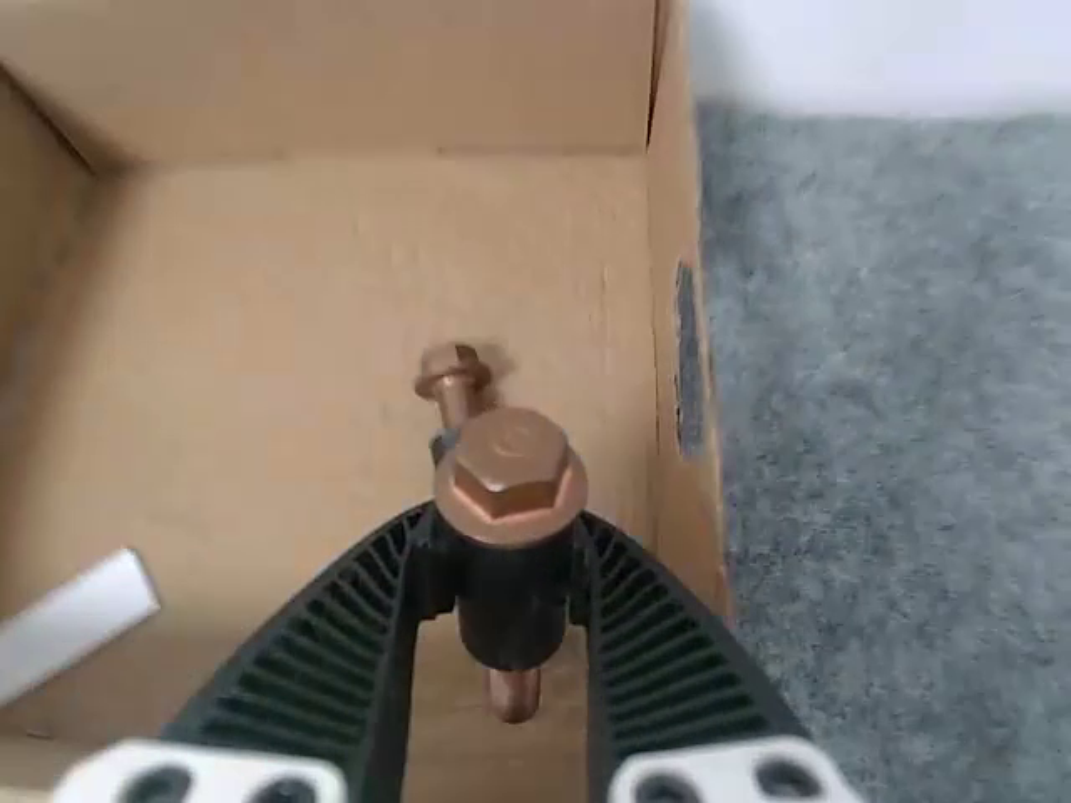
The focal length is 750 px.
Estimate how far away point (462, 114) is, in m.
0.228
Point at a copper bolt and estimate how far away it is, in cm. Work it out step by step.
Location: (456, 375)
Edges: (428, 350), (474, 405)
Size in the image = √((474 - 428)² + (405 - 350)²) = 72 px
True size ≈ 1.9 cm
Distance = focal length · true size / size in the image = 750 · 1.9 / 72 = 19.8 cm
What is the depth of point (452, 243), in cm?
23.3
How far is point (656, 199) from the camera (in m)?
0.214
